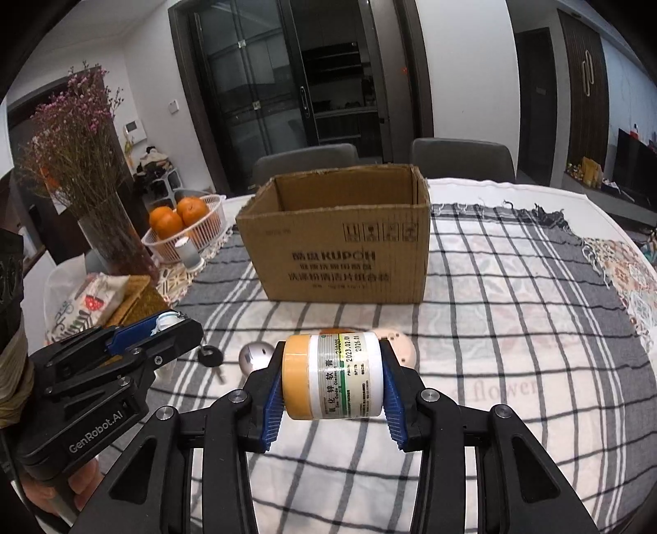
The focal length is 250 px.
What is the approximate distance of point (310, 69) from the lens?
252.6cm

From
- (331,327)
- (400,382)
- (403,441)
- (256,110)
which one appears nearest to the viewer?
(403,441)

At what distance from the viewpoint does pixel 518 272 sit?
0.34 meters

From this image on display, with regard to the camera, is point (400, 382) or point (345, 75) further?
point (345, 75)

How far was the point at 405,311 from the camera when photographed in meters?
0.33

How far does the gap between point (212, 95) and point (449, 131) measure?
1.59 meters

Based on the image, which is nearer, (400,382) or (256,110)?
(400,382)

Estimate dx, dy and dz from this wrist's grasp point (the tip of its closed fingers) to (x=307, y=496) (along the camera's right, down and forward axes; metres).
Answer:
(-0.025, 0.169, 0.049)

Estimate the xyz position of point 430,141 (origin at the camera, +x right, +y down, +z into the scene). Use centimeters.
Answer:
(31.1, -44.8, 66.9)

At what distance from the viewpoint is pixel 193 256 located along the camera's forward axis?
491mm

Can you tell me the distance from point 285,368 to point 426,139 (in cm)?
82.3

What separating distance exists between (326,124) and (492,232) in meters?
3.24

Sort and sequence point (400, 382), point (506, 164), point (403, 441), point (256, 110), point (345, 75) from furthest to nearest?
point (345, 75) → point (256, 110) → point (506, 164) → point (400, 382) → point (403, 441)

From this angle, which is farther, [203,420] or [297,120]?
[297,120]

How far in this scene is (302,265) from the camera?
1.052ft

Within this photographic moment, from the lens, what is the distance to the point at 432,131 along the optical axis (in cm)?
120.2

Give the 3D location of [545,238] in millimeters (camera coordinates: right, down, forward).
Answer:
(448, -93, 388)

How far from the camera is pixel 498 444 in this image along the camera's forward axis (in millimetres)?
50

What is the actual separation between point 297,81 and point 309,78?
222.8 centimetres

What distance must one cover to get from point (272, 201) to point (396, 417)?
1.240 ft

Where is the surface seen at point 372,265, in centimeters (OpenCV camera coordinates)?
(4.8, -2.0, 29.9)

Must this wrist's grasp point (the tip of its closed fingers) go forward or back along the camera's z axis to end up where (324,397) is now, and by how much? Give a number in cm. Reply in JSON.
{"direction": "back", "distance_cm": 4.0}

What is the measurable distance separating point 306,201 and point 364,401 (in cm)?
37.2

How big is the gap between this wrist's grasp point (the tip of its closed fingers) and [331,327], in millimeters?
206

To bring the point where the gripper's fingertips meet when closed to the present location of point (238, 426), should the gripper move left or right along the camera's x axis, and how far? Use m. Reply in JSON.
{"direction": "left", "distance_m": 0.031}

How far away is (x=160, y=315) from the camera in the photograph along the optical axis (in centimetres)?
14.1

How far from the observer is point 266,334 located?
34.2 cm
